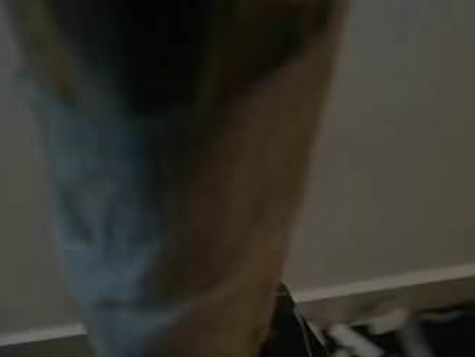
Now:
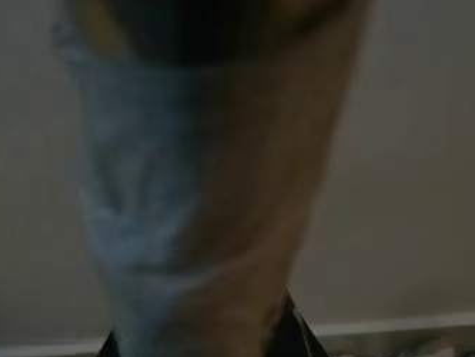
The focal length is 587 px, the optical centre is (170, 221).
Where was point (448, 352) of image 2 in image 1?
[401, 311]
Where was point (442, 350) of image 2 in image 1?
[395, 310]
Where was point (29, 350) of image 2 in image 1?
[10, 339]
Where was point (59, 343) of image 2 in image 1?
[37, 330]
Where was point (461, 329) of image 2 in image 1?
[412, 289]
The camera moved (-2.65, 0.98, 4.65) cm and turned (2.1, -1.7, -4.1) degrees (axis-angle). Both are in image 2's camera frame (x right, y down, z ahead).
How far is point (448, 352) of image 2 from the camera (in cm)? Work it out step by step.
Match in image 1: (401, 311)
Lens distortion: small
Without the rotation = (401, 311) rotated by (-2.1, 1.7, 4.1) degrees = (415, 352)
Shift in x = 415 − 448 = -33 px
Pixels from centre = 415 − 170 = 245 px
Depth = (focal length × move right − pixels from centre × move ahead) ÷ shift = (587 × (-2.65) − 245 × 4.65) ÷ (-33) = (-1555.55 − 1139.25) ÷ (-33) = -2694.8 ÷ (-33) = 81.7 cm
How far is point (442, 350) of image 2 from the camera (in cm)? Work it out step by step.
Match in image 1: (395, 310)
Lens distortion: small
Without the rotation = (395, 310) rotated by (-2.1, 1.7, 4.1) degrees = (409, 350)
Shift in x = 409 − 442 = -33 px
Pixels from centre = 409 − 170 = 239 px
Depth = (focal length × move right − pixels from centre × move ahead) ÷ shift = (587 × (-2.65) − 239 × 4.65) ÷ (-33) = (-1555.55 − 1111.35) ÷ (-33) = -2666.9 ÷ (-33) = 80.8 cm
